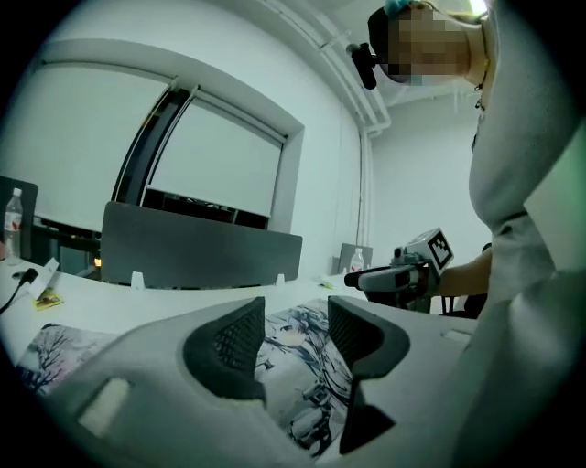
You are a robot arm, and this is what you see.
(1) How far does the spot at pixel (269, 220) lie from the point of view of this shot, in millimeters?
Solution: 906 millimeters, roughly.
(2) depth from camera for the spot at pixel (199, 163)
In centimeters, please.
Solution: Depth: 57.3 centimeters.
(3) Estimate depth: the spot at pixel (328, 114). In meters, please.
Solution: About 1.037 meters from the camera.
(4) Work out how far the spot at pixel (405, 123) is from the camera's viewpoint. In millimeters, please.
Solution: Looks like 1441 millimeters.
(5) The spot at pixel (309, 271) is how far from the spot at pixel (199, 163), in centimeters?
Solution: I'd say 90.5 centimeters.
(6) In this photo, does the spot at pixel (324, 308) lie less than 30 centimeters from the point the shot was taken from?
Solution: No.
